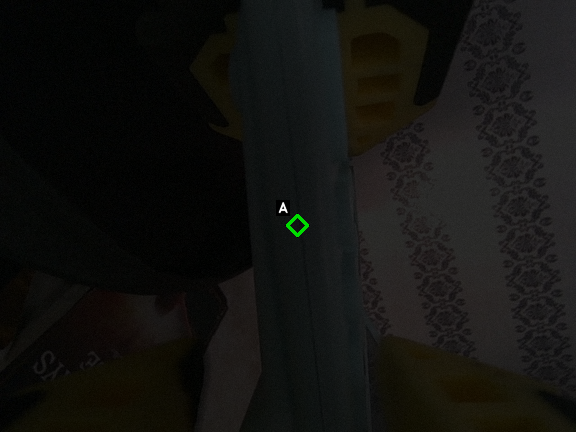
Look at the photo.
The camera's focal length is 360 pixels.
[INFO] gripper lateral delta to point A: right 0.1 cm
